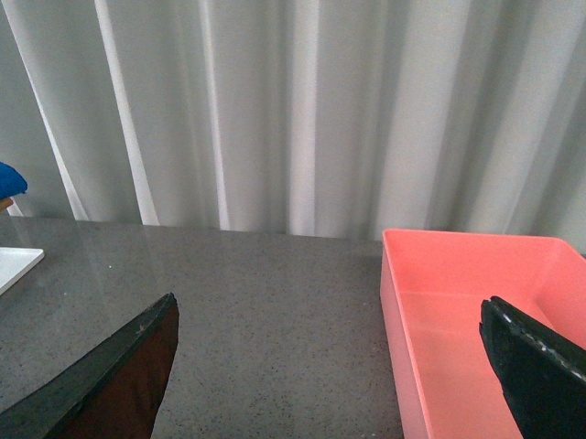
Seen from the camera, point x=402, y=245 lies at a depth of 51.4 cm.
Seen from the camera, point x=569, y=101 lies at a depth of 52.1 cm.
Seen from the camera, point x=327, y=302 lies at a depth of 51.9 cm.
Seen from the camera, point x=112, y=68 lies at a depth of 55.8 cm.
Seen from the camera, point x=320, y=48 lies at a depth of 52.5 cm.
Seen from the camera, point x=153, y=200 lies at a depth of 68.4 cm.
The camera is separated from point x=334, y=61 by 53.8 cm.
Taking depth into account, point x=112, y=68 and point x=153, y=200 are 23.5 cm apart.
